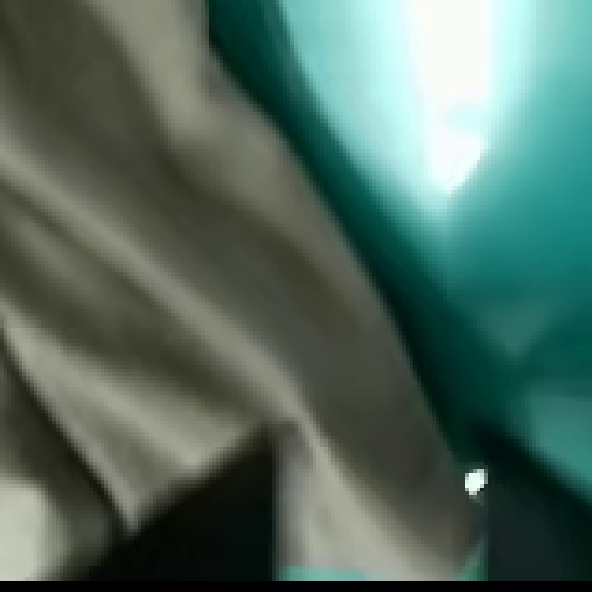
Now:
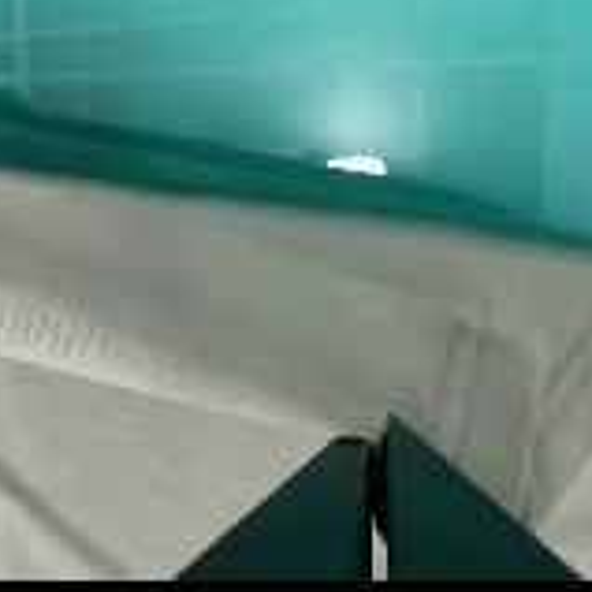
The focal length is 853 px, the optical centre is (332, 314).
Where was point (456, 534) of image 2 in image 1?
on the gripper
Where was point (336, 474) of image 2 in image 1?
on the gripper
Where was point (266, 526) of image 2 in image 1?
on the gripper
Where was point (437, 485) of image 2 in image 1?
on the gripper
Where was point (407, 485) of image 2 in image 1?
on the gripper
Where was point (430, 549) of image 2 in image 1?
on the gripper
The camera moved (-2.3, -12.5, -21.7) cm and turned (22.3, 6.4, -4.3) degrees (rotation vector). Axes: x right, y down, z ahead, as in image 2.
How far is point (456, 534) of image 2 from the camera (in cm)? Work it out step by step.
Match in image 1: it moves with the camera, so can't triangulate
Depth by eye ≈ 11.4 cm
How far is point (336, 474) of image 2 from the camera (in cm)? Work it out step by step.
Match in image 1: it moves with the camera, so can't triangulate
Depth by eye ≈ 13.6 cm
